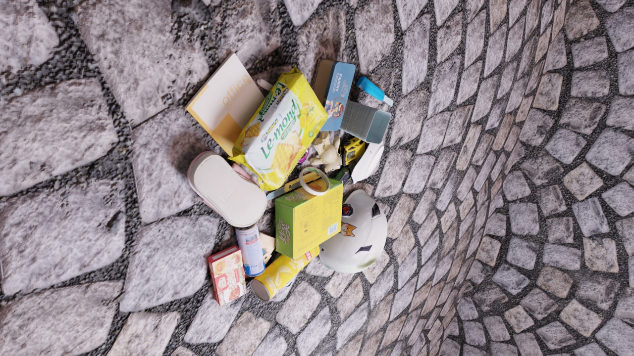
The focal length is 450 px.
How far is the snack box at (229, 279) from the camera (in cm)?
109.7
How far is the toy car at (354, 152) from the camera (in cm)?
131.1
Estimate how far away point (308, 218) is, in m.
1.185
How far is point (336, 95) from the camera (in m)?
1.067
